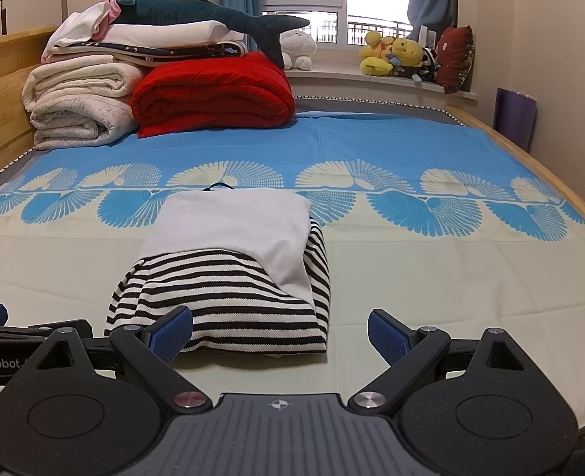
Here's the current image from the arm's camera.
Looking at this photo, what's the depth of pixel (427, 296)? Roughly is fine.
Somewhere near 388 millimeters.
Is the shark plush at pixel (210, 15) at less than 500 millimeters from the camera?
No.
Which of the two, pixel (268, 56) or the red quilt at pixel (215, 93), is further from the camera?
It would be pixel (268, 56).
Any idea how far the shark plush at pixel (210, 15) is from pixel (469, 78)? Roughly is fine.
Best guess: 1300 millimeters.
Depth estimate for the bed sheet at pixel (426, 276), please. Roughly is fine.
I'd estimate 420 millimeters.
